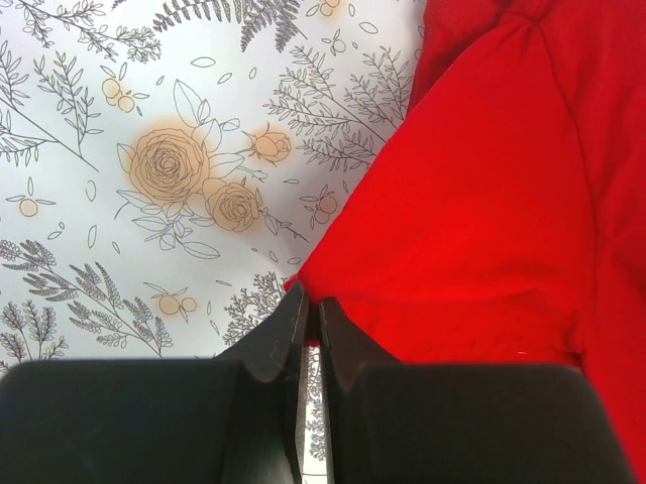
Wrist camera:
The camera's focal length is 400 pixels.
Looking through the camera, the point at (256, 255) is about 22 centimetres away.
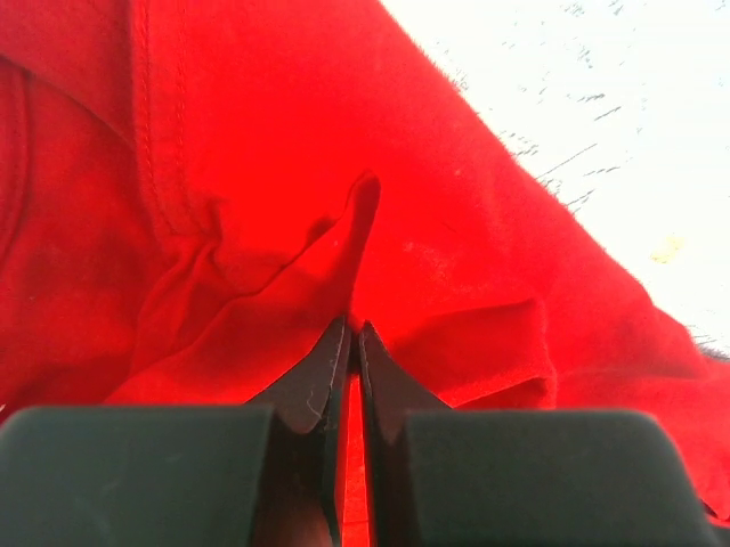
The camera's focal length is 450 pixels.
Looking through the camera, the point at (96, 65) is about 10 centimetres away.
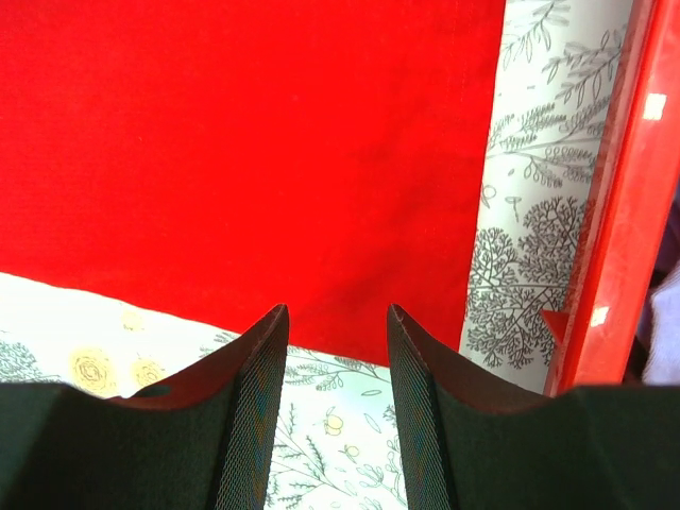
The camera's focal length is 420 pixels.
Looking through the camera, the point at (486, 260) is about 19 centimetres away.
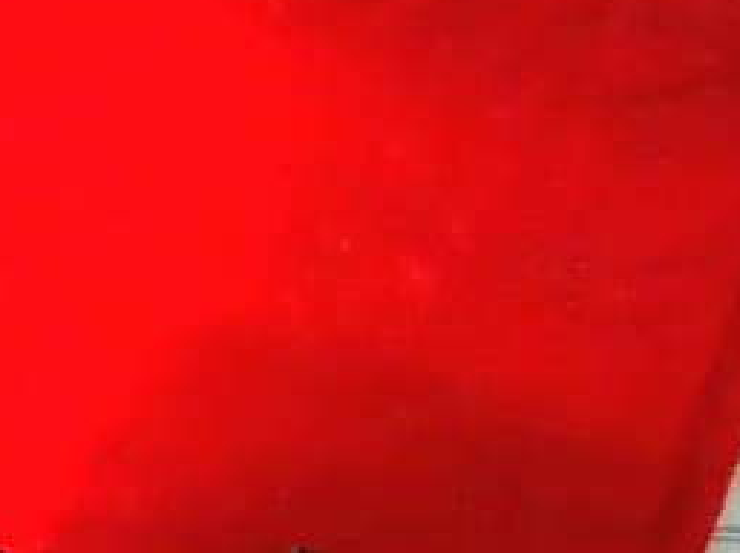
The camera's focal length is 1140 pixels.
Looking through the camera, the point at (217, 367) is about 15 centimetres away.
